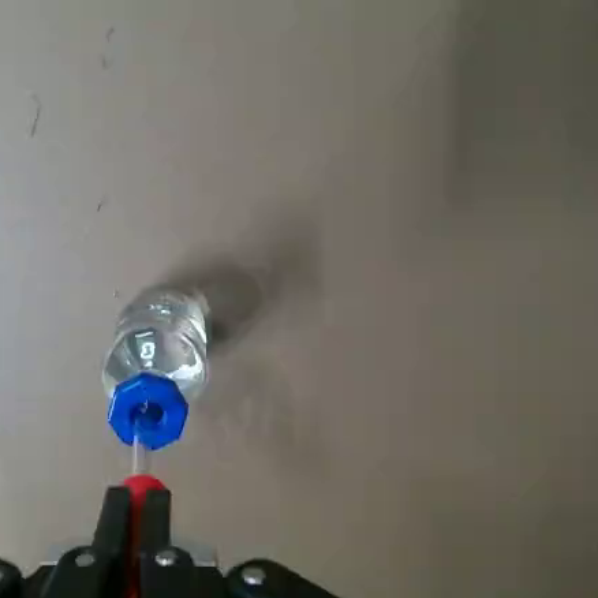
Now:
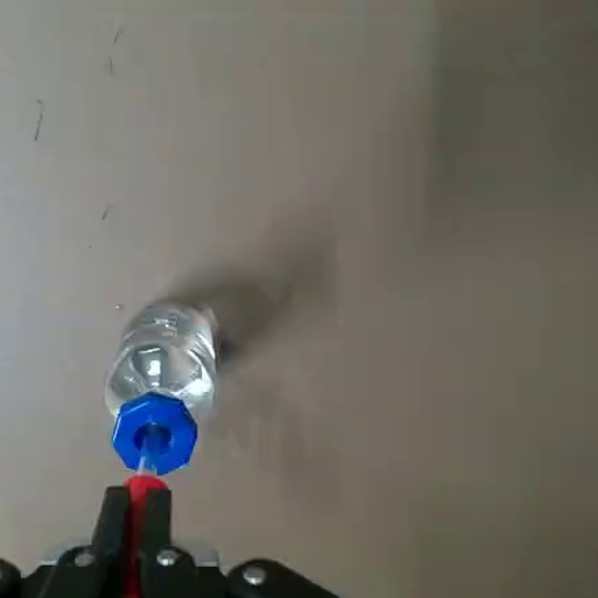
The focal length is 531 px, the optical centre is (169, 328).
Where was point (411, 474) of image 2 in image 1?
[398, 452]
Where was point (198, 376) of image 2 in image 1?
[190, 358]
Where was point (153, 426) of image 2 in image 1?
[146, 405]
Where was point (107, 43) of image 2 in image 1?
[99, 40]
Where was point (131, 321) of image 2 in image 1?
[126, 307]
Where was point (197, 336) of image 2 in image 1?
[189, 321]
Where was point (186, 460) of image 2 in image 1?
[177, 436]
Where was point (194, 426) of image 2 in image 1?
[185, 406]
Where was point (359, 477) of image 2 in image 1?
[348, 456]
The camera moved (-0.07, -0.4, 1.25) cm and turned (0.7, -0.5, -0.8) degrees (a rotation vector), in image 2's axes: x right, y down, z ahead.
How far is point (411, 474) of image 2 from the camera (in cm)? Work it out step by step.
In image 1: (398, 452)
Lens distortion: small
Without the rotation = (398, 452) rotated by (-0.7, 0.5, 0.8) degrees = (402, 463)
Parallax in y = 463 − 474 = -11 px
Pixels from centre = 463 − 328 = 135 px
Depth = (focal length × move down − pixels from centre × move ahead) / parallax = (531 × (-0.4) − 135 × 1.25) / (-11) = (-212.4 − 168.75) / (-11) = -381.15 / (-11) = 34.6 cm
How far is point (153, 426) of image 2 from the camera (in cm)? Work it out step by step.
In image 1: (146, 405)
Lens distortion: small
Without the rotation = (146, 405) rotated by (-0.7, 0.5, 0.8) degrees = (149, 411)
Parallax in y = 411 − 426 = -15 px
Pixels from centre = 411 − 328 = 83 px
Depth = (focal length × move down − pixels from centre × move ahead) / parallax = (531 × (-0.4) − 83 × 1.25) / (-15) = (-212.4 − 103.75) / (-15) = -316.15 / (-15) = 21.1 cm
